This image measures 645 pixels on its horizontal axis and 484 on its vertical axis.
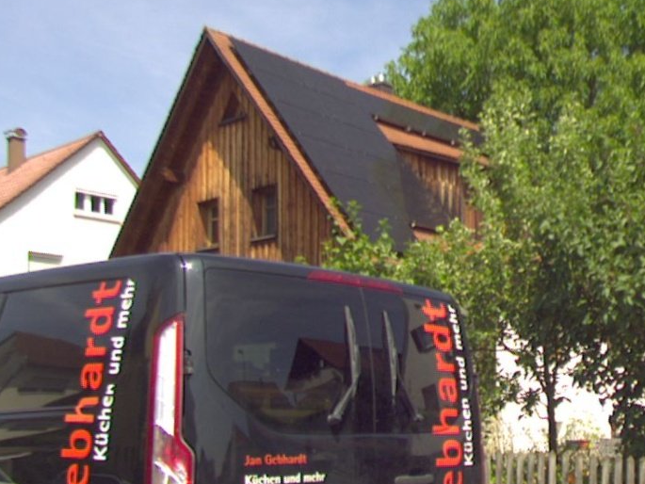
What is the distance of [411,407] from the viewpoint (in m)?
3.69

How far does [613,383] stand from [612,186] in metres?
1.56

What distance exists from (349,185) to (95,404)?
16796mm

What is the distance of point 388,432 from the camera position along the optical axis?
366 cm

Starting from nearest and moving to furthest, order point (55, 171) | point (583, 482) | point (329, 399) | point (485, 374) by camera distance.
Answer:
point (329, 399)
point (485, 374)
point (583, 482)
point (55, 171)

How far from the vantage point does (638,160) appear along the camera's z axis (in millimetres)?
7541

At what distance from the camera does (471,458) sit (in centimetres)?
398

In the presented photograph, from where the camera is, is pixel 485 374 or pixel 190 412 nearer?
pixel 190 412

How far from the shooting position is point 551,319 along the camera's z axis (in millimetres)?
6422

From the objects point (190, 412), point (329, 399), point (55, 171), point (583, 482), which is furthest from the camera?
point (55, 171)

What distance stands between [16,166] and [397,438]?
1522 inches

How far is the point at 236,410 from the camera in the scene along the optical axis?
126 inches

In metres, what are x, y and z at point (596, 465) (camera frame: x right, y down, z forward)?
(1.78, 1.41, 5.85)

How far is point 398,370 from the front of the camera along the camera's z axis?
3640mm

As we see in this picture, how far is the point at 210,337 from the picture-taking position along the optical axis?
10.7ft

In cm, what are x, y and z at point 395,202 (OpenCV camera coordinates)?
(160, -80, 2046)

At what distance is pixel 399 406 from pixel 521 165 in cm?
441

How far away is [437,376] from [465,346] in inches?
13.9

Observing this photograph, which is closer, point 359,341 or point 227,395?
point 227,395

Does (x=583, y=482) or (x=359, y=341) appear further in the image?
(x=583, y=482)

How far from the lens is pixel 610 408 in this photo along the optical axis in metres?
6.78

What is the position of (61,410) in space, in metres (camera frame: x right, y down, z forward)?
(-0.89, 0.58, 3.42)

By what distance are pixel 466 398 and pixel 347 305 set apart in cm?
78
